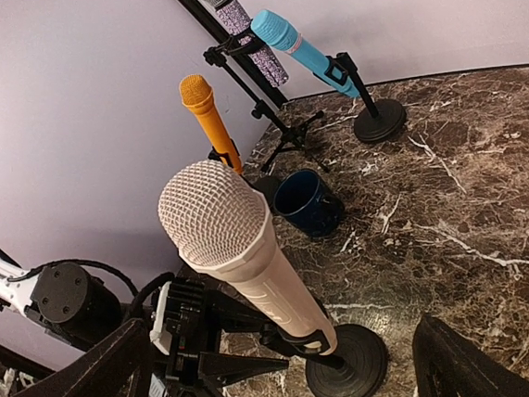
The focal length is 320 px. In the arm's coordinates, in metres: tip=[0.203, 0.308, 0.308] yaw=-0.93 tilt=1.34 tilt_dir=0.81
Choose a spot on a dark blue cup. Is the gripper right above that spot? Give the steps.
Dark blue cup: pixel (304, 184)
Where the gripper would land: (446, 396)
Offset right in the image: about -0.123 m
Offset up in the image: about 0.355 m
Image right, in the arm's axes = (cos(yaw), sin(yaw)) = (cos(-0.93), sin(-0.93)) = (0.598, -0.802)
Image up, in the arm's axes = (-sin(yaw), cos(yaw)) = (0.802, 0.598)
Move = offset right * image right + offset up * image up = -0.123 * (0.598, -0.802) + 0.355 * (0.802, 0.598) = (0.211, 0.311) m
Goal = tip + move = (0.203, 0.308) + (0.211, 0.311) = (0.414, 0.619) m
Distance to move = sqrt(0.211^2 + 0.311^2) = 0.376 m
Lined up (within 0.02 m)? 0.376 >= 0.02, so no
